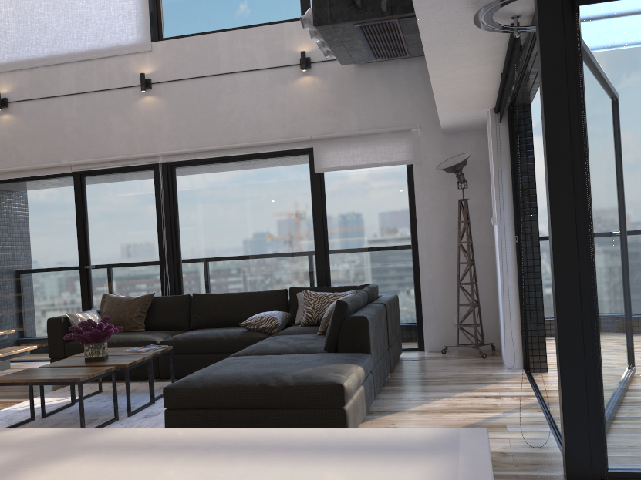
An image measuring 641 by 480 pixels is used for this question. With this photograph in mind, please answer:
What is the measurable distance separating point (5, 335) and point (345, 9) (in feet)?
17.5

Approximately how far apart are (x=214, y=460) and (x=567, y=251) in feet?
7.20

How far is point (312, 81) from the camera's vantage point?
6748 millimetres

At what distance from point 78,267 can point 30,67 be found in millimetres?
2241

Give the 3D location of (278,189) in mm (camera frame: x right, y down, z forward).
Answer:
(-429, -513, 6906)

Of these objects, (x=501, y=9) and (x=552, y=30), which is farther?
(x=501, y=9)

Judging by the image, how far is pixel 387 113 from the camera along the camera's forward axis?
6594 mm

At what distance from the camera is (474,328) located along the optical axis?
19.9 ft

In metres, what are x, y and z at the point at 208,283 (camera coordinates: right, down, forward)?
(-1.16, 0.46, 7.06)

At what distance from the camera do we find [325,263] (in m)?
6.78

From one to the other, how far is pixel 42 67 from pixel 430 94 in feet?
13.6

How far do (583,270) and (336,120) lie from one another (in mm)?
4168

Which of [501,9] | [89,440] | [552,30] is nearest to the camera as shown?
[89,440]

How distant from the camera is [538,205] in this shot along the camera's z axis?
42.0m

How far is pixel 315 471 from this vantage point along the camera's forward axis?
0.95 metres

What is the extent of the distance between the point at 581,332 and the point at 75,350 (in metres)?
4.50

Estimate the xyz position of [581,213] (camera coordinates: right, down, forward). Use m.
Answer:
(1.07, -0.11, 2.85)

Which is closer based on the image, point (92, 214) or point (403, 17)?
point (403, 17)

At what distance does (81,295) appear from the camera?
288 inches

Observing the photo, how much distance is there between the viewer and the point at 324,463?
977 mm

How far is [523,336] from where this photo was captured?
5344 mm

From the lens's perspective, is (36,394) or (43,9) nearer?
(36,394)

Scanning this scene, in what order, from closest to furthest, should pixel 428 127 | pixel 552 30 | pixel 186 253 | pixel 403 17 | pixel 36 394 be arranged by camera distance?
pixel 552 30, pixel 403 17, pixel 36 394, pixel 428 127, pixel 186 253
